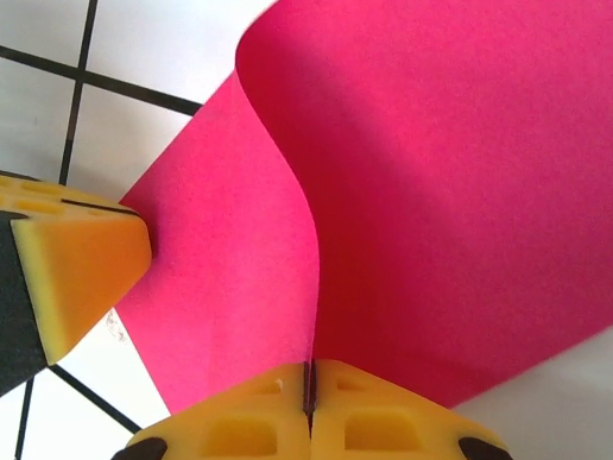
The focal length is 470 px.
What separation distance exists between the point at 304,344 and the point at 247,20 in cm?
8.2

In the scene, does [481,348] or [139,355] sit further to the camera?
[139,355]

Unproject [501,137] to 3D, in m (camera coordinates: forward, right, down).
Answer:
(0.091, 0.038, -0.018)

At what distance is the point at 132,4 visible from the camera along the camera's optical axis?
0.440 feet

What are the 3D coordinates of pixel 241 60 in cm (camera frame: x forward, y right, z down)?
(11.6, -1.6, -4.3)

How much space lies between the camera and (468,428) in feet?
0.216

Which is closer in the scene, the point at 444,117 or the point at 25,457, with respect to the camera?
the point at 444,117

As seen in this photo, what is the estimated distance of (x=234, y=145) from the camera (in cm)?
12.0

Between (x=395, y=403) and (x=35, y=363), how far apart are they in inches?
3.24

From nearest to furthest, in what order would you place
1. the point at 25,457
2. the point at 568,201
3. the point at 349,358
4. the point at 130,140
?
the point at 568,201 → the point at 349,358 → the point at 130,140 → the point at 25,457

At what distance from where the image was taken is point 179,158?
0.130 metres

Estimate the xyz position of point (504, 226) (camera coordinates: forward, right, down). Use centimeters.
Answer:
(9.2, 3.9, -0.1)

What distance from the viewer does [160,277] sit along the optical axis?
0.137 meters

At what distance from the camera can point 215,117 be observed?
0.123 metres

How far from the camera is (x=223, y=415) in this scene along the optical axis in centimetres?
7.1

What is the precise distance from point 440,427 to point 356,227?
0.048 meters

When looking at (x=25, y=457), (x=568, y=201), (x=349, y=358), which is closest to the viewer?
(x=568, y=201)

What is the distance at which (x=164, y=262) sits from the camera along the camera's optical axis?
136 mm

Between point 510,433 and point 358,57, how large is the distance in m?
0.084

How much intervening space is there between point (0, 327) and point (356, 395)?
3.08 inches

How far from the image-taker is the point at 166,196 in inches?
5.25

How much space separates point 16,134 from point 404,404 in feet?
0.534
